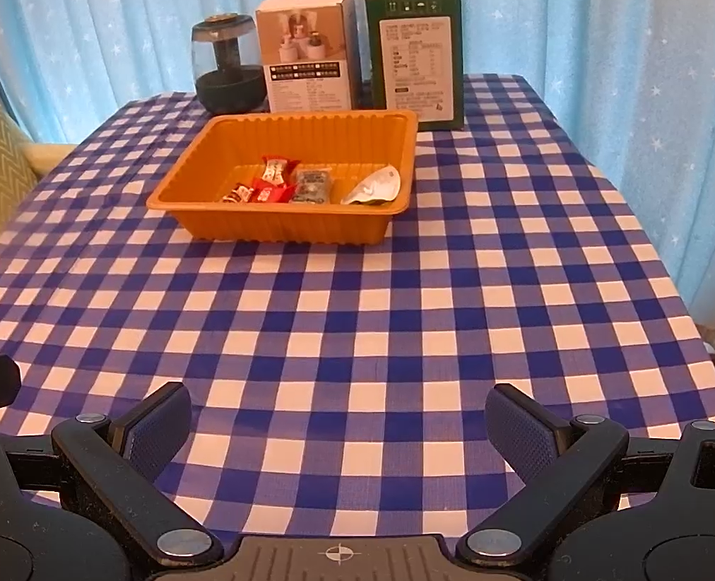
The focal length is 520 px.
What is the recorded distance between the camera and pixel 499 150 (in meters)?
0.677

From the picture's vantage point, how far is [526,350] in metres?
0.426

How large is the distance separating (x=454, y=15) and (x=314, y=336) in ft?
1.551

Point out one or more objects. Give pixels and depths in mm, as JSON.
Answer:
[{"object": "dark packet", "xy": [312, 186], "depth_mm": 603}, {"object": "jar", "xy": [227, 65], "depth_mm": 838}, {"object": "red candies", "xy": [266, 189], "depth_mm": 595}, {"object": "silver-white wrapper", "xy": [376, 186], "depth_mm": 526}]

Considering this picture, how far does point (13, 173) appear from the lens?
1246 millimetres

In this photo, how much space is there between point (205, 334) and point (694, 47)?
0.983 m

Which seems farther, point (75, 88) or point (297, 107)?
point (75, 88)

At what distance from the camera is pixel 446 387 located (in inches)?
16.03

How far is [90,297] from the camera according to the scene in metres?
0.520

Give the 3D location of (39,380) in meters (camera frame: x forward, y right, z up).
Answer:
(0.435, -0.302, -0.090)

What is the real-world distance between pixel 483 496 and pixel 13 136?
1591 millimetres

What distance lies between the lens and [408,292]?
0.495 m

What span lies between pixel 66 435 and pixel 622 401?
395 millimetres

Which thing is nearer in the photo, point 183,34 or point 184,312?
point 184,312

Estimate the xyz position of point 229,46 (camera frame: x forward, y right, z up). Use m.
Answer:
(0.813, -0.216, 0.414)

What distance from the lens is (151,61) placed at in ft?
3.963

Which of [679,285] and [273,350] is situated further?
[679,285]

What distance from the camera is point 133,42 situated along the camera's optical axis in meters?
1.153
